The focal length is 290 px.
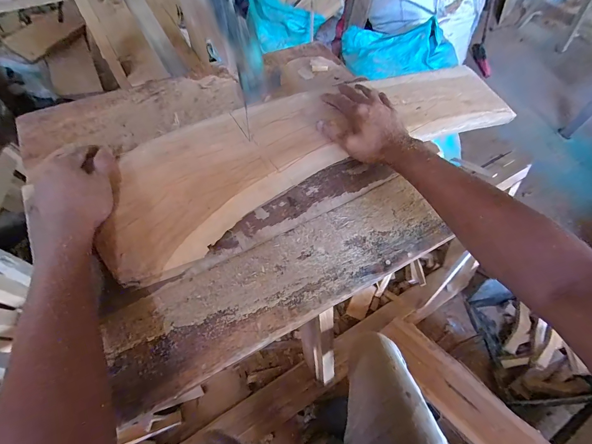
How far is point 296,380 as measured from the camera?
996 millimetres

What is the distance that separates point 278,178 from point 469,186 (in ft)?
0.81

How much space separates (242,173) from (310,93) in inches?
8.10

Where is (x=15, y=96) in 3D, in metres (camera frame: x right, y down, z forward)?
(-1.176, -0.526, 1.224)

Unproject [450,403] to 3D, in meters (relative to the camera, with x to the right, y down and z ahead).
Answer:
(0.445, 0.523, 0.838)

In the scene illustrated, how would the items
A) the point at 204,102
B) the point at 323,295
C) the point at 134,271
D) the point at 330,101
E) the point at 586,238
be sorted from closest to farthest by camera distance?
the point at 134,271 < the point at 323,295 < the point at 330,101 < the point at 204,102 < the point at 586,238

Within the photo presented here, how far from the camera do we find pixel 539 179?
4.821 ft

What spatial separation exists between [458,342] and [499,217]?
102.7cm

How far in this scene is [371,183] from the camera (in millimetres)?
465

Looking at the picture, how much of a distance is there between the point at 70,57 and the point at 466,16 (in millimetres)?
1651

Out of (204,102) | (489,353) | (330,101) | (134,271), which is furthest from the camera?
(489,353)

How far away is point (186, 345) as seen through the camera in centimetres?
33.4

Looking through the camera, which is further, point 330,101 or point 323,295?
point 330,101

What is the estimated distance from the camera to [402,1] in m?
1.19

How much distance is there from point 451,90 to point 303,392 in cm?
96.8

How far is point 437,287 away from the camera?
119.9 cm

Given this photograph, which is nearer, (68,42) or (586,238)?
(68,42)

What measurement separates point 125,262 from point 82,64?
52.16 inches

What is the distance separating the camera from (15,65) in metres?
1.16

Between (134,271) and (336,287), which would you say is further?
(336,287)

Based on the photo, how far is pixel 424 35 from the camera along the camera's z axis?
1.08 meters

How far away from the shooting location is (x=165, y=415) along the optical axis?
902 mm

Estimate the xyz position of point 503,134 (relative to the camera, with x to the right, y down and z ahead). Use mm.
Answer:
(1111, -468, 1560)
